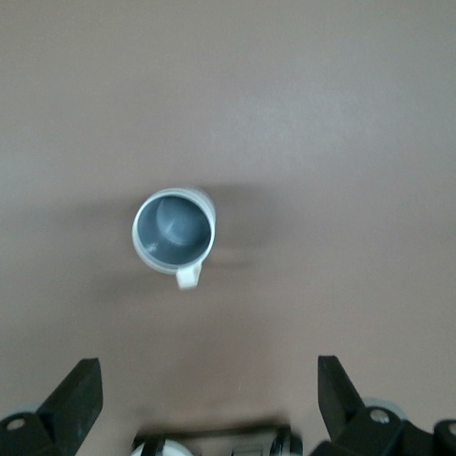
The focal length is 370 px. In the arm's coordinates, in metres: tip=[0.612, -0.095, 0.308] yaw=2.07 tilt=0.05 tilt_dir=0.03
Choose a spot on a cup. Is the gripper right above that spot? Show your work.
Cup: pixel (173, 225)
Going straight down, the gripper lands at: (229, 236)
Gap right in the picture: about -0.068 m
Gap up in the picture: about 0.018 m
Picture right, in the arm's axes = (cos(yaw), sin(yaw)) = (cos(2.07), sin(2.07)) = (-0.479, 0.878)
Picture up, in the arm's axes = (-sin(yaw), cos(yaw)) = (-0.878, -0.479)
Move = gap right * picture right + gap up * picture up = -0.068 * (-0.479, 0.878) + 0.018 * (-0.878, -0.479) = (0.017, -0.068) m
Target = tip + move = (0.612, -0.095) + (0.017, -0.068) = (0.629, -0.163) m
Distance to move = sqrt(0.017^2 + (-0.068)^2) = 0.070 m
Lined up (within 0.02 m)? 0.070 >= 0.02, so no
